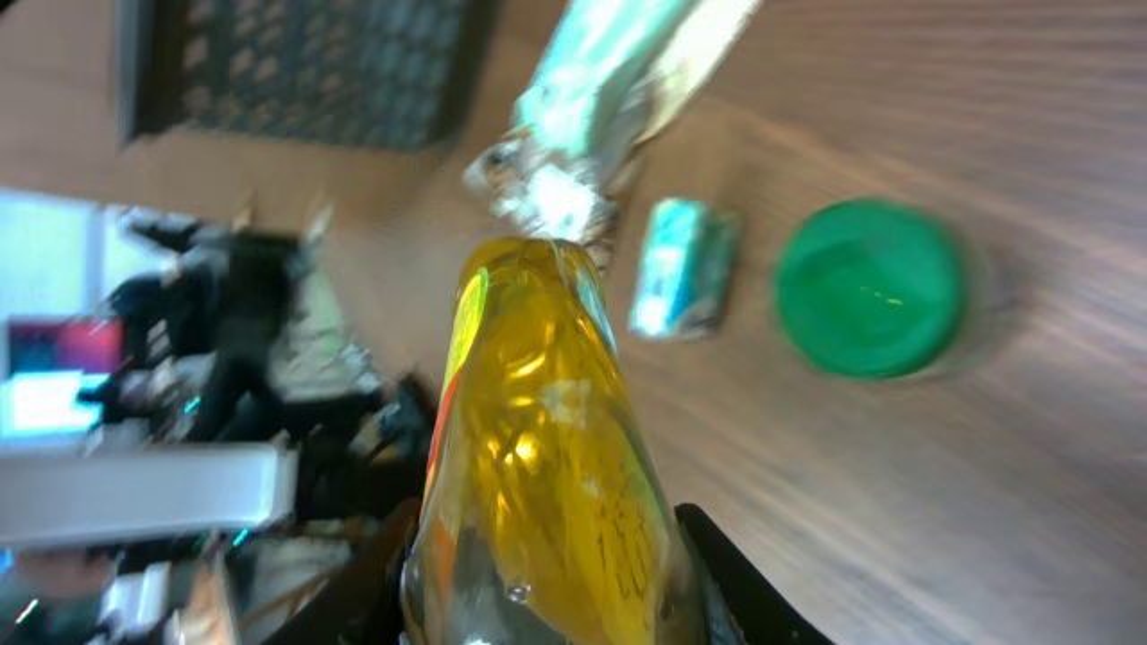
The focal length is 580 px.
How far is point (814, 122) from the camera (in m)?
0.309
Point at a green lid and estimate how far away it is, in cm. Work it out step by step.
Location: (870, 276)
Edges: (871, 199), (871, 377)
Size in the image = 377 − 199 = 178 px
Actual size ≈ 6.2 cm
Distance from the camera = focal length × actual size / size in the image = 580 × 6.2 / 178 = 20.2 cm
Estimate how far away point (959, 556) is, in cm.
24.9
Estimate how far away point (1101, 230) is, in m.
0.219
